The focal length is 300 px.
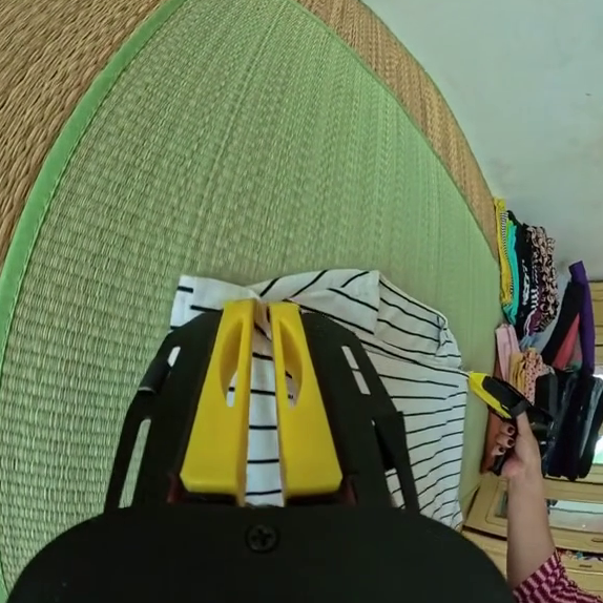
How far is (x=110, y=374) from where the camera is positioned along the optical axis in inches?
5.05

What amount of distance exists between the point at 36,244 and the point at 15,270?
0.055 ft

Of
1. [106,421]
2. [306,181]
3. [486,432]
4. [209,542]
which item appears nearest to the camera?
[209,542]

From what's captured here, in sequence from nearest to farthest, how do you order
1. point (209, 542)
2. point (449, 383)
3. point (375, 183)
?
point (209, 542), point (375, 183), point (449, 383)

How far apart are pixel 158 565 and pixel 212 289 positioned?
0.148 metres

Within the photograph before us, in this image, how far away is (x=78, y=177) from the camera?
11.9 cm

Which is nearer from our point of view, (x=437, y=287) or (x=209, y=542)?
(x=209, y=542)

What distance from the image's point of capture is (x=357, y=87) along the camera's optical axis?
1.058ft

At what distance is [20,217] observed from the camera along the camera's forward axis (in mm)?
98

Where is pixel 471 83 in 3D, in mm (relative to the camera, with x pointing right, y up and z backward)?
(422, 516, -535)

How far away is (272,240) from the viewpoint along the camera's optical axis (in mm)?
211

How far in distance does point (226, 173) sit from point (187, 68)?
0.090 metres

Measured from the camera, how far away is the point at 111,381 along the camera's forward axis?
128mm

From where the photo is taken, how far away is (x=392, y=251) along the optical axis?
0.333 meters

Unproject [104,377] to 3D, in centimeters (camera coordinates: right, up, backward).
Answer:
(-10.0, -3.9, -12.6)

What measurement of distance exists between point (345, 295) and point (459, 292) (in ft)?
1.211

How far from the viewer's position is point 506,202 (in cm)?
89.9

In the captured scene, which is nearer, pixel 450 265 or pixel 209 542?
pixel 209 542

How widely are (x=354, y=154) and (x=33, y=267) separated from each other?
304mm

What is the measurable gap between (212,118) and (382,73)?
0.364 metres

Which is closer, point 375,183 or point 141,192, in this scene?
point 141,192

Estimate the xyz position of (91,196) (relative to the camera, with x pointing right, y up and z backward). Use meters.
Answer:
(-0.108, 0.057, -0.125)

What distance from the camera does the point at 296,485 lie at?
0.060m
